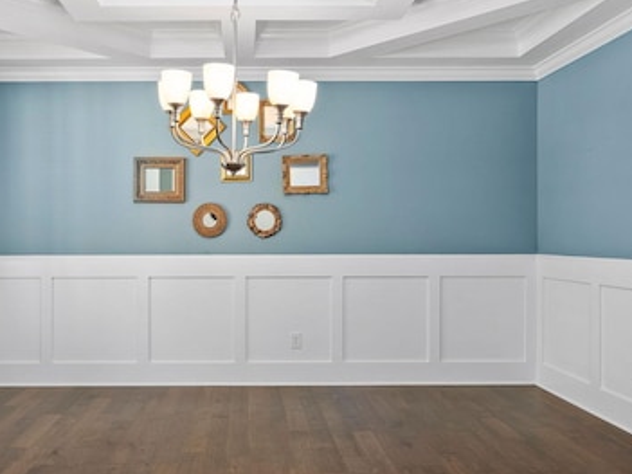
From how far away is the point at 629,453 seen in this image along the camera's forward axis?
145 inches

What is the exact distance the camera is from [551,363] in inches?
200

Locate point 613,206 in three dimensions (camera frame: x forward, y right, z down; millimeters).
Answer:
(4341, 1877, -191)

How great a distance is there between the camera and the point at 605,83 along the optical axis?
4.42 meters

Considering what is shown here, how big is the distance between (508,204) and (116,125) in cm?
318

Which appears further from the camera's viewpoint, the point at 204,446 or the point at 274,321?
the point at 274,321

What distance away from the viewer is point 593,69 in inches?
180

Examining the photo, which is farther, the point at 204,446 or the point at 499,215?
the point at 499,215

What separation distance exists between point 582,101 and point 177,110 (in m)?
3.09

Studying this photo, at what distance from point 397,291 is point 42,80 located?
3.26 m

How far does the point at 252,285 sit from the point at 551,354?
91.9 inches

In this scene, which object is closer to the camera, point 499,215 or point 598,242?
point 598,242

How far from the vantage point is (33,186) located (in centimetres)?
498

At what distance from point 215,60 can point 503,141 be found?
2355mm

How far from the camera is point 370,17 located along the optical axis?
4.03m

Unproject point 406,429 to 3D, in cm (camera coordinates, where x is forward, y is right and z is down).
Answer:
(400, 54, 118)

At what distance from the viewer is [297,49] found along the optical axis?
4806 millimetres

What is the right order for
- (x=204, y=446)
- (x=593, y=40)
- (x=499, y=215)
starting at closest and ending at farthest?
(x=204, y=446) → (x=593, y=40) → (x=499, y=215)

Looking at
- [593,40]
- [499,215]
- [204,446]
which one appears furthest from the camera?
[499,215]

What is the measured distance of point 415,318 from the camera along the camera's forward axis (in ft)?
17.1

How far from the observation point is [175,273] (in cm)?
505

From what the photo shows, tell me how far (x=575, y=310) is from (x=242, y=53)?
2.99m

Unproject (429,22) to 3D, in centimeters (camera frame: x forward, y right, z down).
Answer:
(421, 70, -135)
